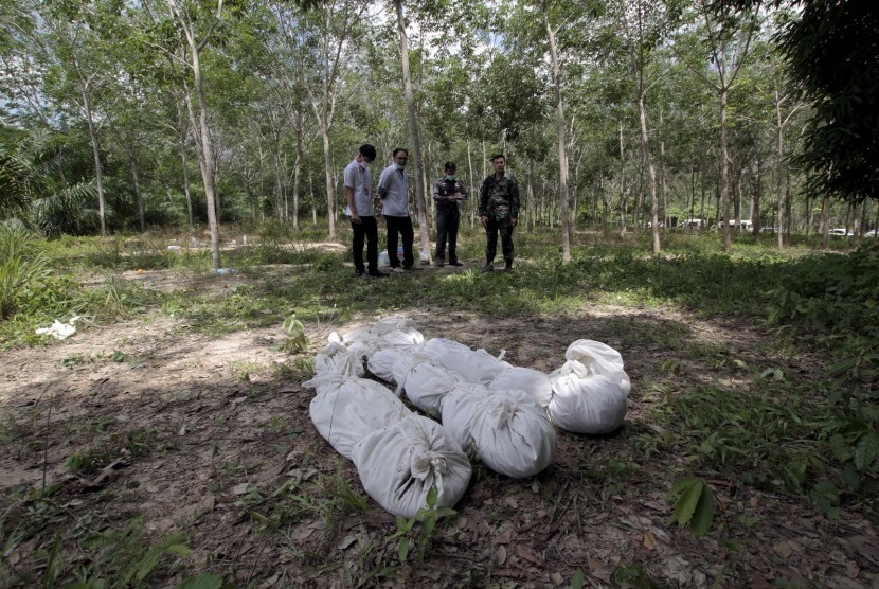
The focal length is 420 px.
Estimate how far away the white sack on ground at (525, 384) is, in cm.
221.6
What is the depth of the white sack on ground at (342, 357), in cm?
259.8
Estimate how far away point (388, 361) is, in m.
2.684
